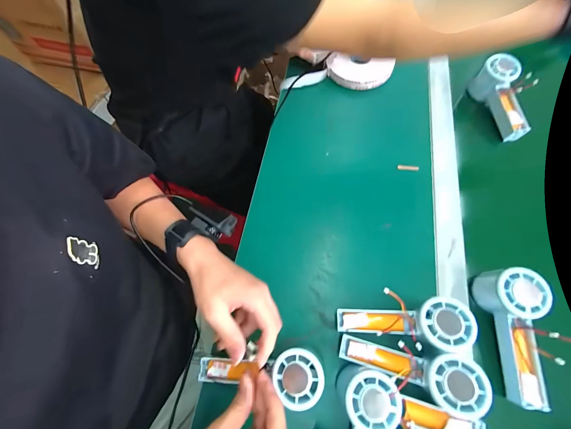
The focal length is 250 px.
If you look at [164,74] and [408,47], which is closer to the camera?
[408,47]

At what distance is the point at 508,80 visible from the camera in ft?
1.46

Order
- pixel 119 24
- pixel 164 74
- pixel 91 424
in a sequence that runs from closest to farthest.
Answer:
pixel 91 424 → pixel 119 24 → pixel 164 74

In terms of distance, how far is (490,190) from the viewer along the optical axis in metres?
0.61

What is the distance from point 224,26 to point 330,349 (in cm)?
45.4

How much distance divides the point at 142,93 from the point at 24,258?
0.40 m

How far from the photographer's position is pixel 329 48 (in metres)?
0.32

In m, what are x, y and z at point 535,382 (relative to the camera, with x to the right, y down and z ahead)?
(0.280, 0.188, 0.283)

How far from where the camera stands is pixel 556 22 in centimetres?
27.8

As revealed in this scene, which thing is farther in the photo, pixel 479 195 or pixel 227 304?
pixel 479 195

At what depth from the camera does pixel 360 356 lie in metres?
0.30

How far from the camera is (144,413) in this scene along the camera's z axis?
336 mm

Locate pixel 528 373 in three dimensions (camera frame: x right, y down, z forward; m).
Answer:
(0.278, 0.181, 0.288)

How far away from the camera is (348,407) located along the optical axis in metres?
0.26

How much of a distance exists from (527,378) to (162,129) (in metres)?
0.68

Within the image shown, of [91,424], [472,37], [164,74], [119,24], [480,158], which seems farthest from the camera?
[480,158]

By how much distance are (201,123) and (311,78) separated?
0.814ft

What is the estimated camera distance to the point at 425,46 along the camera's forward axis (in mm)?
297

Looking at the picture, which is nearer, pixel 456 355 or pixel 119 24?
pixel 456 355

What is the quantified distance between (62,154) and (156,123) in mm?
335

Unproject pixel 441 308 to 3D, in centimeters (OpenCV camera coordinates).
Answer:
(18.1, 10.9, 29.3)

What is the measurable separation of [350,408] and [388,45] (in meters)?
0.41

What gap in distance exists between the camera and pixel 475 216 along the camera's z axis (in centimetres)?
64.0
